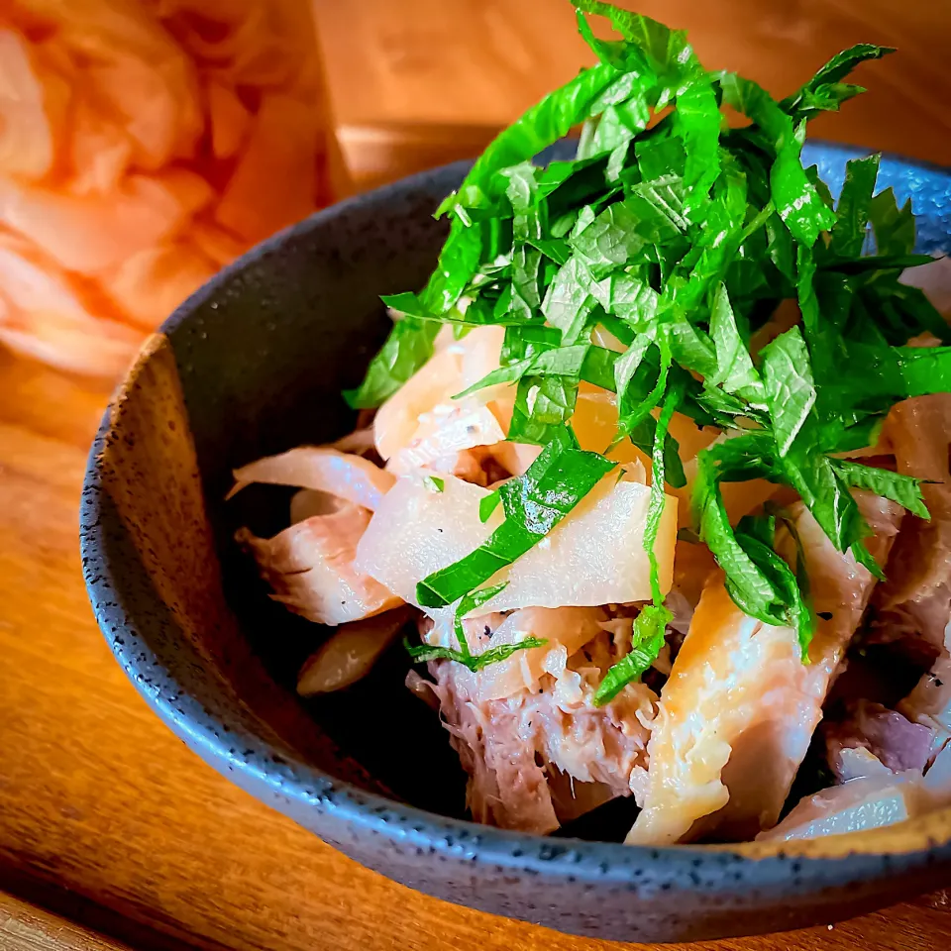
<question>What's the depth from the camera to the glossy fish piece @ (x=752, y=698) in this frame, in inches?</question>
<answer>6.2 in</answer>
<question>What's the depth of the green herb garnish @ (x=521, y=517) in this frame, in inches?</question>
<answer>6.6 in</answer>
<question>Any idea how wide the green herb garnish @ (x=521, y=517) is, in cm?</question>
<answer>0.8 cm</answer>
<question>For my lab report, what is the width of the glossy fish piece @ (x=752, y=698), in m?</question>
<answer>0.018 m</answer>
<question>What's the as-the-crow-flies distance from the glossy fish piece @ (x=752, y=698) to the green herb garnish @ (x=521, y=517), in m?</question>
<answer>0.035 m</answer>
